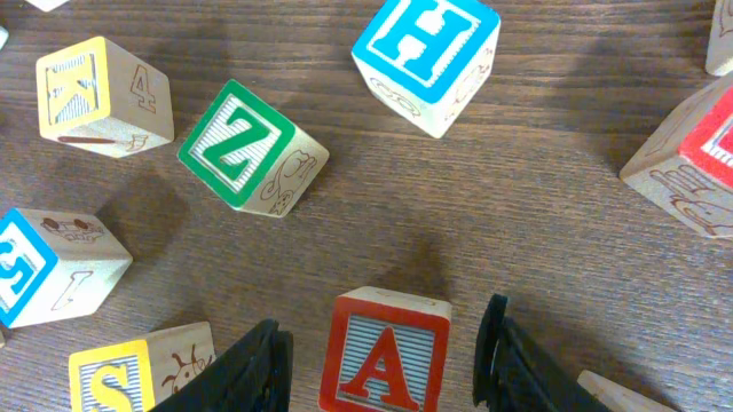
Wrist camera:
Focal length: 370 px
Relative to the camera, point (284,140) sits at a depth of 10.9 centimeters.
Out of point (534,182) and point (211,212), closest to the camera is point (534,182).
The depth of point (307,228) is 13.6 centimeters.
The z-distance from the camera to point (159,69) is 16.0 centimeters.
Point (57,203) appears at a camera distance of 16.4 centimeters.
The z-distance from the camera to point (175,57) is 15.9 centimeters.
